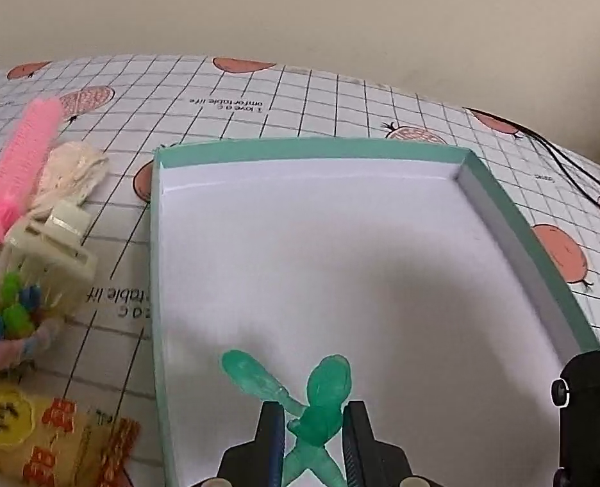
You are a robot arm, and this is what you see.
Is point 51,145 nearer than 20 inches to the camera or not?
yes
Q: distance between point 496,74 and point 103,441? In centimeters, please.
about 53.6 centimeters
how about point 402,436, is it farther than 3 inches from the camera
yes
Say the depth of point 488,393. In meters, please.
about 0.175 meters
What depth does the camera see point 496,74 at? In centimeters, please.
about 42.8 centimeters
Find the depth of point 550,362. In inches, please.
about 7.6 inches
